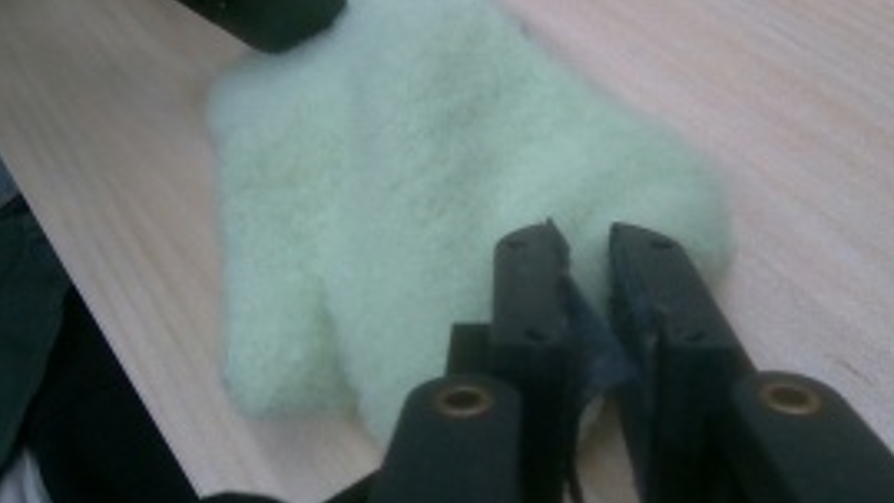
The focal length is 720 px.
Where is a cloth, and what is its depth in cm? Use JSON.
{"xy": [415, 137], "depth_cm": 10.8}
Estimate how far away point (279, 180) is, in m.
0.119
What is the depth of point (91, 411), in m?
0.238
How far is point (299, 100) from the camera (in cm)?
13.4
